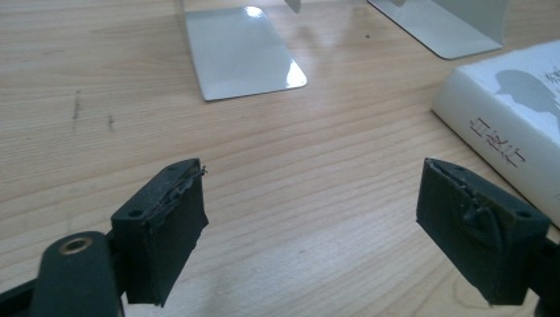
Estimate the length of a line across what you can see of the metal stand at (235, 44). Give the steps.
Physical size ≈ 8.3 cm
Edge pixels: (190, 52), (279, 37)
Size in the image = √((279 - 190)² + (52 - 37)²) = 90 px
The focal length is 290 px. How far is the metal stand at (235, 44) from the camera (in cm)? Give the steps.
Depth = focal length · physical size / size in the image = 290 · 8.3 / 90 = 26.7 cm
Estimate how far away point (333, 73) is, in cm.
24.5
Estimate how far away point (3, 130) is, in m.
0.175
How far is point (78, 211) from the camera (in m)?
0.148
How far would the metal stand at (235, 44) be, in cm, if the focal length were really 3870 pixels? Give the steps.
Depth = focal length · physical size / size in the image = 3870 · 8.3 / 90 = 356.9 cm
